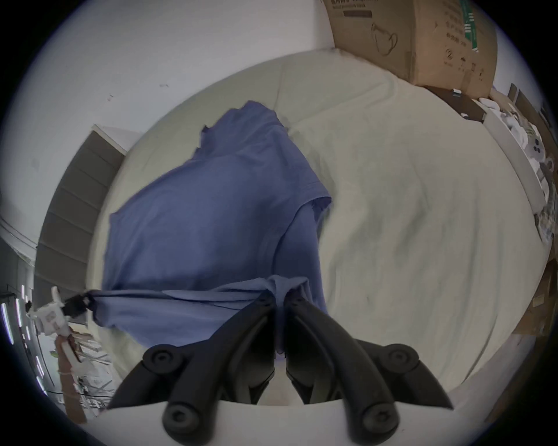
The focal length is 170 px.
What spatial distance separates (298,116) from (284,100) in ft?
0.29

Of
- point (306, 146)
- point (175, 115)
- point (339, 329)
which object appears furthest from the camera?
point (175, 115)

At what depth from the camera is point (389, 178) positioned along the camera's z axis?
0.17 m

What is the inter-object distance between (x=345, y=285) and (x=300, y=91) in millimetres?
409

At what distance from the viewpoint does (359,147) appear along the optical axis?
0.669 ft

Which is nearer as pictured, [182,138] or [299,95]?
[299,95]

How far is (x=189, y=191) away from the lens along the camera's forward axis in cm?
26.4

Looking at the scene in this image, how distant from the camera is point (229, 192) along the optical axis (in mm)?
238

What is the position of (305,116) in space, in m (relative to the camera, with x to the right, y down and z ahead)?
(0.048, -0.197, 0.261)

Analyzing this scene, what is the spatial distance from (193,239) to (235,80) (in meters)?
0.69

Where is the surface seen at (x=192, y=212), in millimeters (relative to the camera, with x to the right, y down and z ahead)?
(-142, -18, 248)

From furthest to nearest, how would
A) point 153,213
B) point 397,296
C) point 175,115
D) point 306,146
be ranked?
point 175,115
point 153,213
point 306,146
point 397,296

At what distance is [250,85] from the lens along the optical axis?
41.7 centimetres

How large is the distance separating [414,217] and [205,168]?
330mm

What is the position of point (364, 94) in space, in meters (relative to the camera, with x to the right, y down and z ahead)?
(0.183, -0.277, 0.251)

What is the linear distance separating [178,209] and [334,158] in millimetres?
269

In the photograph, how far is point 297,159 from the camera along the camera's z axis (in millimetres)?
215

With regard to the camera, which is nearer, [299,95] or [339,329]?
[339,329]

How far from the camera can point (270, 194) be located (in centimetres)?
21.3

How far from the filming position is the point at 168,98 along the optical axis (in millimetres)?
619

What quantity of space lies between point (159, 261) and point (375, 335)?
0.33 m

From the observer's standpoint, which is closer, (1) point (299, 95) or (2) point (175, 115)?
(1) point (299, 95)

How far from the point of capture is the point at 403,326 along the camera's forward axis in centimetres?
11.4
